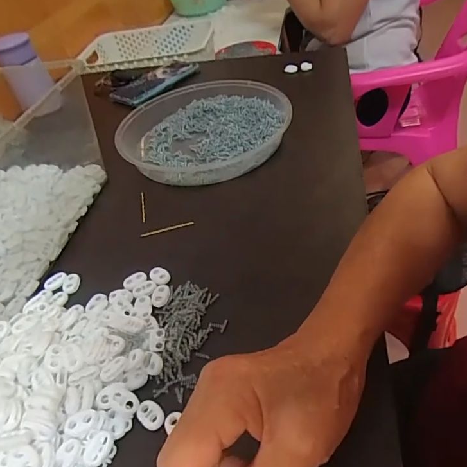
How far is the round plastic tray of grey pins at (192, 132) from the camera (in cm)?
54.1
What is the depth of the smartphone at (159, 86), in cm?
71.9
